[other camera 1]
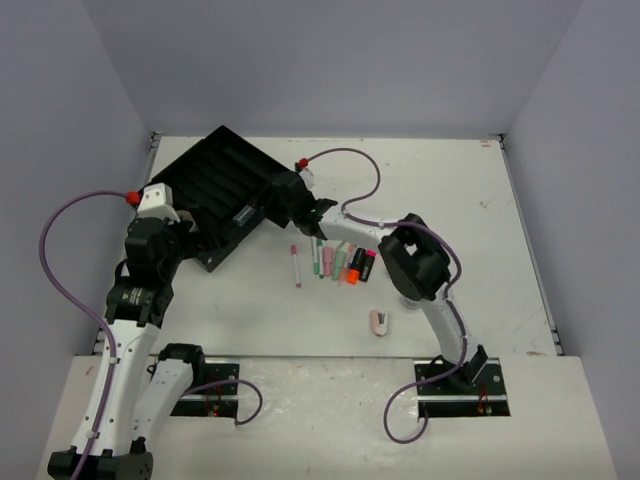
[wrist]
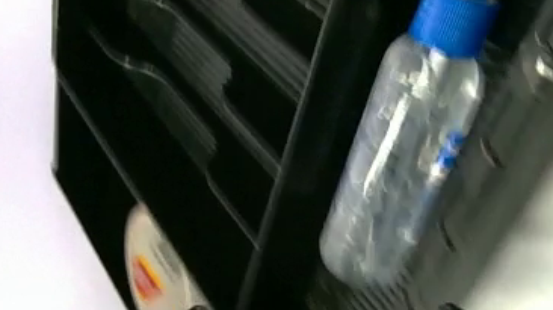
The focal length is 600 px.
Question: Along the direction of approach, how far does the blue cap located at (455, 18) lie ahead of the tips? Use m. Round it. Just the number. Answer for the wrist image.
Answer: 0.07

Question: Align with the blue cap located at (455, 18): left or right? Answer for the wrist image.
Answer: right

